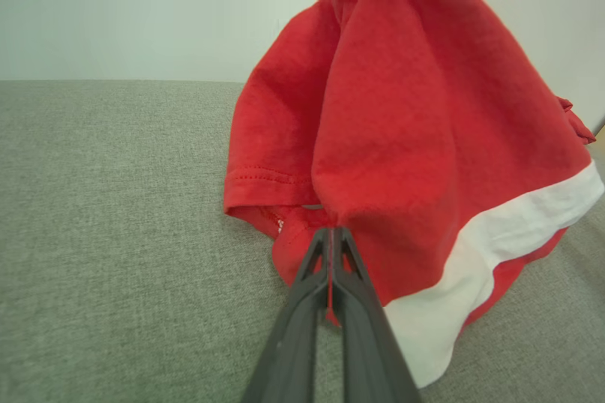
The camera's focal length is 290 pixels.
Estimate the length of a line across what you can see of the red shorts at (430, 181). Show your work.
True size ≈ 18.8 cm
Endpoints: (273, 43), (525, 265)
Apparent size = √((525 − 273)² + (265 − 43)²) = 336 px
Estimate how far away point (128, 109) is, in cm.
23.4
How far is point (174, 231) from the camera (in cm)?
15.0
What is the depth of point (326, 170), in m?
0.13
